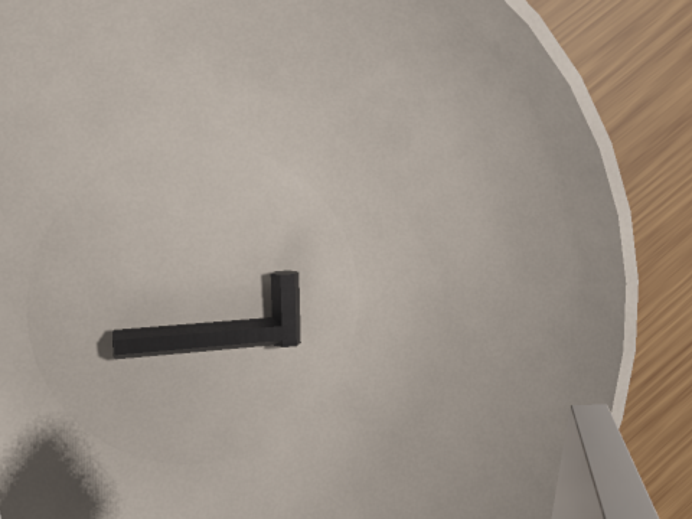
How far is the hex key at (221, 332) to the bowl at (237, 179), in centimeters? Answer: 3.4
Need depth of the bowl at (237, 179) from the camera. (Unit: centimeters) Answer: 19.6
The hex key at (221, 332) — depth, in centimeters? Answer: 19.4
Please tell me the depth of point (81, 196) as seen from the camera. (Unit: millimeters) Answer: 187
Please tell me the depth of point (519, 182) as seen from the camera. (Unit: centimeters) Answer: 19.1
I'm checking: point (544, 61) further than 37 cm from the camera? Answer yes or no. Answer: No.
